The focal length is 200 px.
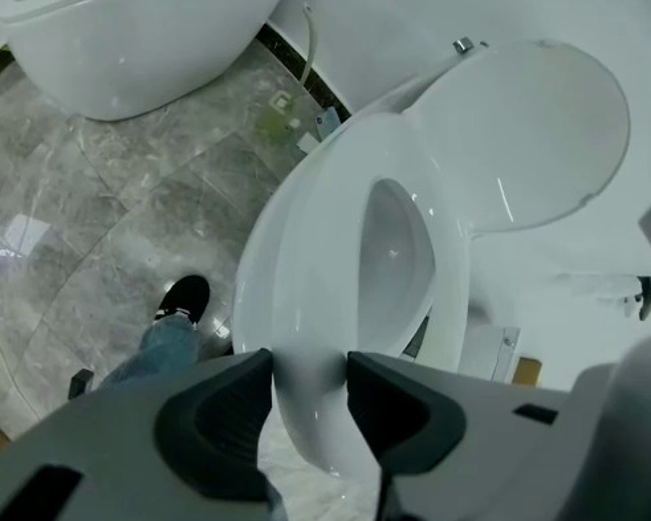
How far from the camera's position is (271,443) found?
0.568 m

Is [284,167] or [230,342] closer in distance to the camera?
[230,342]

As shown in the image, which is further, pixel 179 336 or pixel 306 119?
pixel 306 119

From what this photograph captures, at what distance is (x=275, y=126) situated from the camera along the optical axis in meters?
0.567

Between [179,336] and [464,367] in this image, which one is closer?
[179,336]

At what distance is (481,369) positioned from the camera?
74.1cm

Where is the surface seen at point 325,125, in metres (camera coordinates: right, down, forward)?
(0.008, -0.544, 0.710)

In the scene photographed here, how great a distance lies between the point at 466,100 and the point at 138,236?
774mm

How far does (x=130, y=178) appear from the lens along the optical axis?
370 millimetres

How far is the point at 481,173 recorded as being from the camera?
0.325 metres

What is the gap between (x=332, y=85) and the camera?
0.660m

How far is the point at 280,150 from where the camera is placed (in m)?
0.622

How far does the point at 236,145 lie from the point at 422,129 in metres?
0.522

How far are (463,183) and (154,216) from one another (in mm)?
741

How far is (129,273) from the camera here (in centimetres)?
37.8

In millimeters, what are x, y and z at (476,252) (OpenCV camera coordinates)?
(719, -37, 834)

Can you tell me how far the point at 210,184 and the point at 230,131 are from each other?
0.196 meters

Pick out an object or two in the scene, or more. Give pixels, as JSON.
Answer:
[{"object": "bowl", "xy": [284, 296]}]
